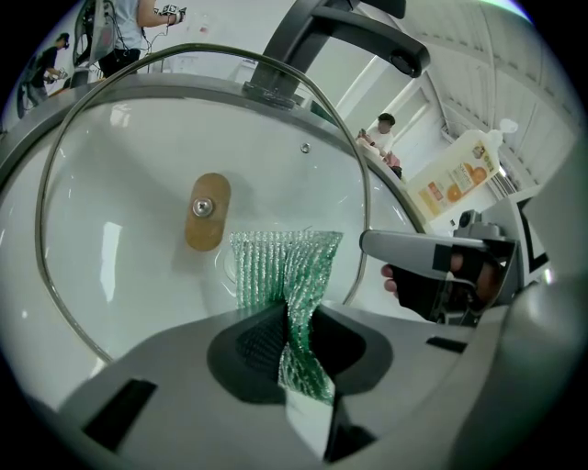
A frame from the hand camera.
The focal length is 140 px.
> Which one is deeper in the image, the spot at (x=354, y=329) or the spot at (x=293, y=356)?
A. the spot at (x=354, y=329) B. the spot at (x=293, y=356)
B. the spot at (x=293, y=356)
> Which would the camera see as farther away: the spot at (x=186, y=180) or the spot at (x=213, y=262)?
A. the spot at (x=186, y=180) B. the spot at (x=213, y=262)
B. the spot at (x=213, y=262)
> how far behind the spot at (x=184, y=275), depth-wise, is the spot at (x=399, y=140)?
A. 14.6 in B. 27.3 in C. 50.8 in D. 94.5 in
D. 94.5 in
> How far away from the viewer does the spot at (x=287, y=195) sit?
A. 2.4 in B. 4.3 in C. 7.6 in D. 1.3 in
C. 7.6 in
